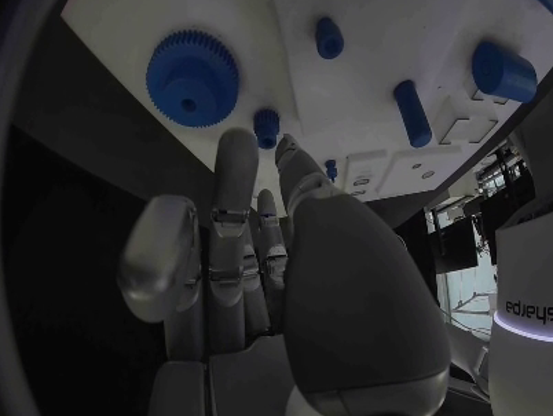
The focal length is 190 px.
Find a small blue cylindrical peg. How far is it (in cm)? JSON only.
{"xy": [417, 127], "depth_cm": 10.4}
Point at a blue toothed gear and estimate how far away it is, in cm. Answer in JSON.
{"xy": [191, 79], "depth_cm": 8.0}
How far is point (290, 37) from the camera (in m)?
0.08
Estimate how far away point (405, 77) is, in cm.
10.4
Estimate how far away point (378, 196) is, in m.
0.34
